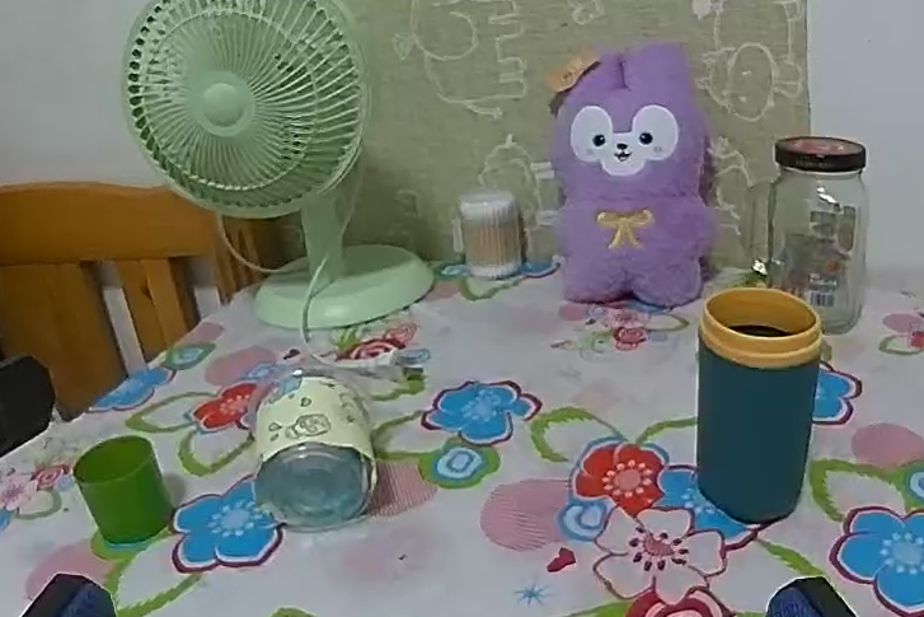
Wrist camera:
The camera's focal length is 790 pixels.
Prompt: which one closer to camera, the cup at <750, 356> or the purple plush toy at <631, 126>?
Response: cup

